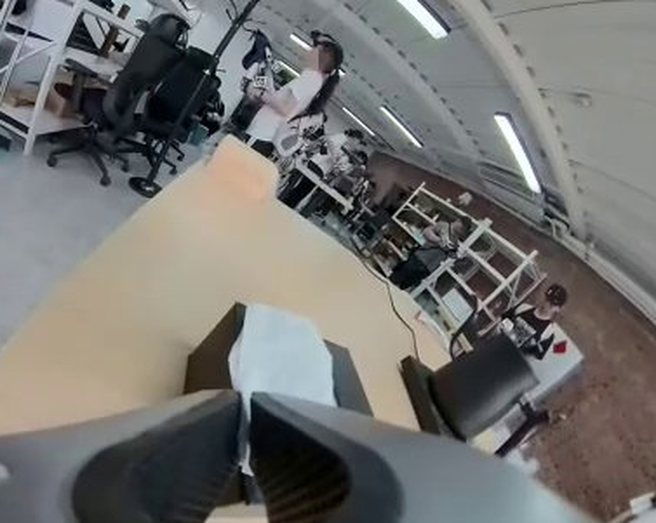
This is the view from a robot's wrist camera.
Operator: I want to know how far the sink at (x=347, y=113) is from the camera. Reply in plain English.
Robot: I don't see a sink.
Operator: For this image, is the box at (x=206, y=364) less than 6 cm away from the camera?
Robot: No.
